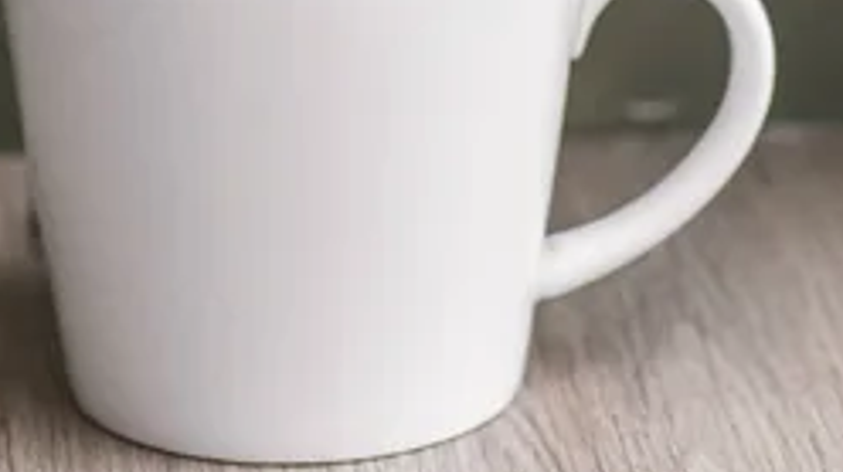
is the camera less than 50 inches away from the point at (266, 446)
=> Yes
Can you measure the white ceramic mug at (334, 164) to the cup handle at (712, 144)? Reply in plain English.
=> About 2.9 inches.
Give me the range from the camera to the white ceramic mug at (334, 164). Reply in plain English.
=> 24.7 inches.
How far off is the cup handle at (712, 144) from whoever took this picture? Reply in plain English.
=> Approximately 26.3 inches.
What depth would a depth sensor at the camera report for the point at (45, 402)? Reply in plain English.
=> Depth: 26.2 inches.
Less than 52 inches from the camera: is that where the point at (178, 453) is?
=> Yes
Give me the depth of the point at (423, 242). Reply in plain English.
=> About 25.0 inches.
Give an estimate of the distance between the point at (178, 453) and the point at (45, 402). Reply in plain English.
=> That's roughly 1.1 inches.
